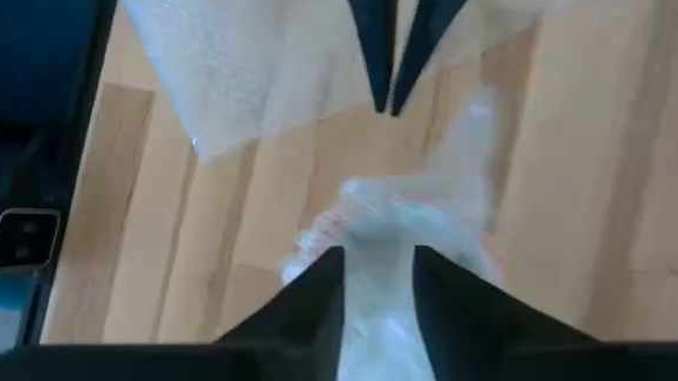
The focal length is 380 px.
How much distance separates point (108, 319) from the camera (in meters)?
0.292

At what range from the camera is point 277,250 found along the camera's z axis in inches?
10.95

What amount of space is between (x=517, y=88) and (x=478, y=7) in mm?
65

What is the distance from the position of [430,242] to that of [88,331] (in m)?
0.271

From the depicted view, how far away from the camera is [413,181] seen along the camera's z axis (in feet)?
0.882

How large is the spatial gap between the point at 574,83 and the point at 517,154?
0.207 ft

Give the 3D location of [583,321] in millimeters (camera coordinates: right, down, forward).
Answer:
(165, 89, 247)

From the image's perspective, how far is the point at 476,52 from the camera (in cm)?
26.9

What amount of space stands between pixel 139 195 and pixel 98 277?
72 mm

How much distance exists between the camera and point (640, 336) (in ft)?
0.794

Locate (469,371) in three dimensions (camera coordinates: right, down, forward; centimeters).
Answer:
(2.4, 3.3, 6.7)

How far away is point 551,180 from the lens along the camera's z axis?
0.256 metres

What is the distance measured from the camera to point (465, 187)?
0.264m

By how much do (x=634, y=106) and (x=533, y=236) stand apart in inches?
4.39

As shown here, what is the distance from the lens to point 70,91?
32.2 cm

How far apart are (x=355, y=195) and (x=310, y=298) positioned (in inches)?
8.06

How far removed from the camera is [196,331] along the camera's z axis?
28.2 cm

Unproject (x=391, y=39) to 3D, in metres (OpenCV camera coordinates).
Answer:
(0.020, -0.057, 0.144)
